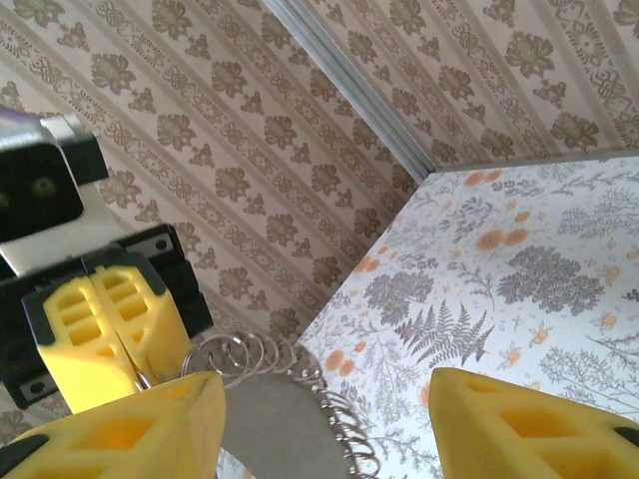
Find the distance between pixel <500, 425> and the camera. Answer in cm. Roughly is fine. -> 6 cm
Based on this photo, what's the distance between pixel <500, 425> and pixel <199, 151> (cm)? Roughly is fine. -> 74 cm
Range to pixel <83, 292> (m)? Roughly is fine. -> 0.17 m
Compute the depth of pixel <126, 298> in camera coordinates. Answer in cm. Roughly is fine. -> 16 cm
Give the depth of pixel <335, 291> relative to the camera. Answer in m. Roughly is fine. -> 0.86 m
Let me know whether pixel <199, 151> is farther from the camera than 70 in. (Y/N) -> N
